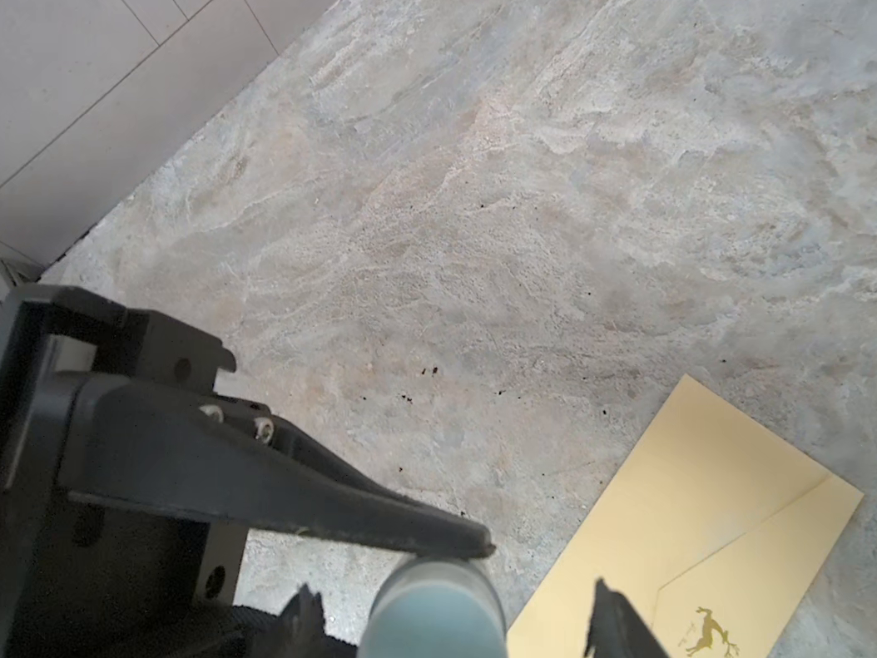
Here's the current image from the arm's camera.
> On which side of the envelope, right or left as the camera sees it, should a brace go so it doesn't tip when the gripper pulls it sideways?
1. left
2. right
1
> If a pan meant to centre the envelope went the right way but far too far, which edge of the view would the envelope drift toward, right or left?
1. right
2. left
2
